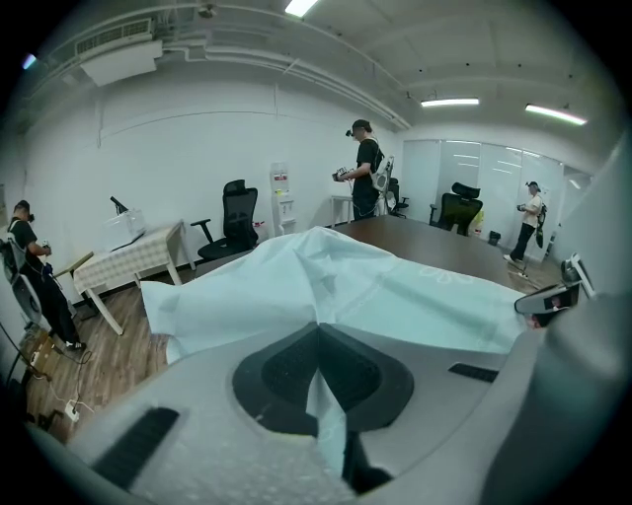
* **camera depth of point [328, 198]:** 2.86 metres
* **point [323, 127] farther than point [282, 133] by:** 0.33 metres
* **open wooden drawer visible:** false
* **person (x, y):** [367, 181]
